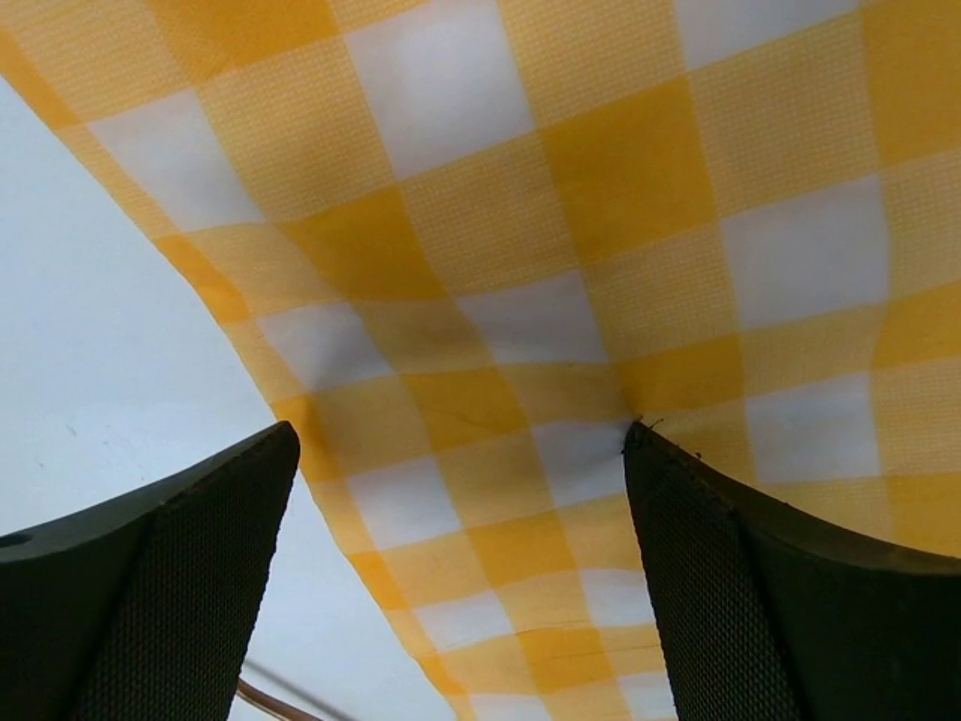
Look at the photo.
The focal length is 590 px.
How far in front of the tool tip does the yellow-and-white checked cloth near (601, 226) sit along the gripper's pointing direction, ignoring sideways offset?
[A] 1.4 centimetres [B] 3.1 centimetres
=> [A]
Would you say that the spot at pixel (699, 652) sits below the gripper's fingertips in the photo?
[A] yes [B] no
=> [A]
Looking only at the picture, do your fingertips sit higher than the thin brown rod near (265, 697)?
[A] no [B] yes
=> [B]
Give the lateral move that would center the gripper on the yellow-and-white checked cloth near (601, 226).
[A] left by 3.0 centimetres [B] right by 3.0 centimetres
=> [B]
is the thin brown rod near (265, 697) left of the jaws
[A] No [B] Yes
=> [B]
